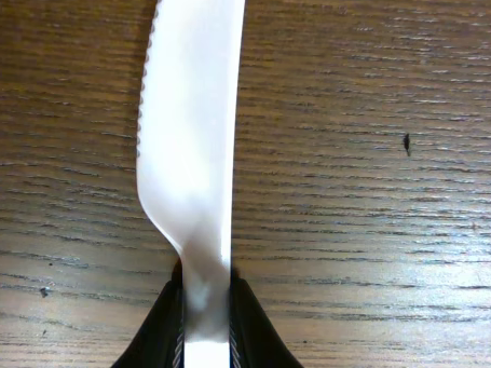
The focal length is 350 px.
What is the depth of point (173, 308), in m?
0.076
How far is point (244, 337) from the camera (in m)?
0.063
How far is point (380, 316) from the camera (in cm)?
10.2
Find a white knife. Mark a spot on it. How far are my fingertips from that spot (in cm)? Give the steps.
Where the fingertips would meet: pixel (207, 298), depth ≈ 9.5 cm
White knife: pixel (193, 51), depth ≈ 7.7 cm
Ahead = object depth - fingertip depth = 7.7 - 9.5 = -1.8 cm
Right of the fingertips ≈ -0.3 cm
Down from the fingertips ≈ -6.1 cm
Distance = sqrt(ahead^2 + right^2 + down^2) = sqrt((-1.8)^2 + (-0.3)^2 + (-6.1)^2) = 6.4 cm
